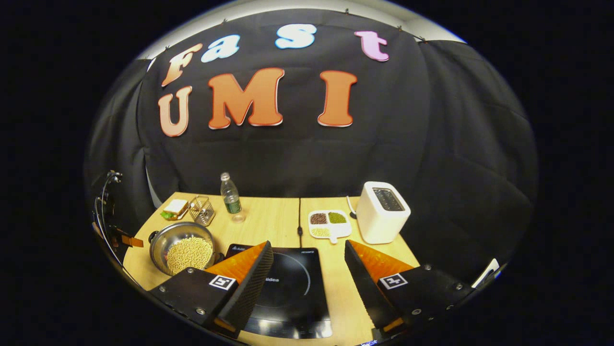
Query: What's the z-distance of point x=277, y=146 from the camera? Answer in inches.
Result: 29.1 in
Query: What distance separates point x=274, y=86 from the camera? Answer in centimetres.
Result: 55.8 cm
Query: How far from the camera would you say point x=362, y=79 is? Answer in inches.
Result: 21.1 in
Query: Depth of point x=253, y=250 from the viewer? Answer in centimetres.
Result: 12.1 cm
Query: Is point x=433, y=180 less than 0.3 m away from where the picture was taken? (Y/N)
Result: N
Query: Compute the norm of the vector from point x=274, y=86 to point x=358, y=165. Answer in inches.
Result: 24.3 in
